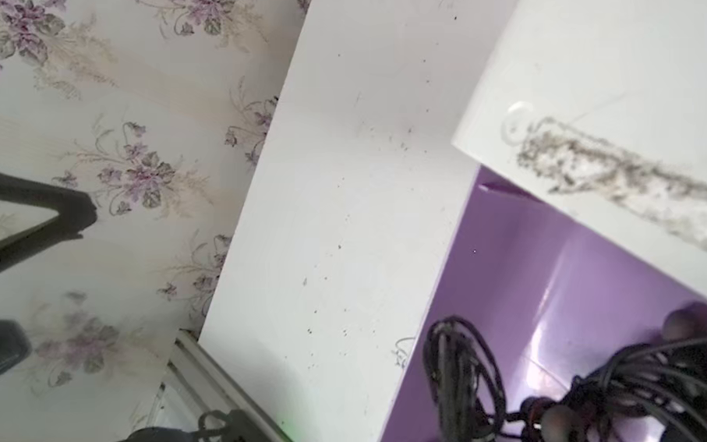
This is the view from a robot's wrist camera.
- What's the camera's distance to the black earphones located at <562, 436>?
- 15.3 cm.
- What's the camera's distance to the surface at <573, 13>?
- 11.1 cm.
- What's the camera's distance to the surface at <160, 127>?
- 73.5 cm.
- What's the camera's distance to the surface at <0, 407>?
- 70.1 cm.
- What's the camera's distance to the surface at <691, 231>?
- 8.2 cm.
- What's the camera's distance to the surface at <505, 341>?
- 18.1 cm.
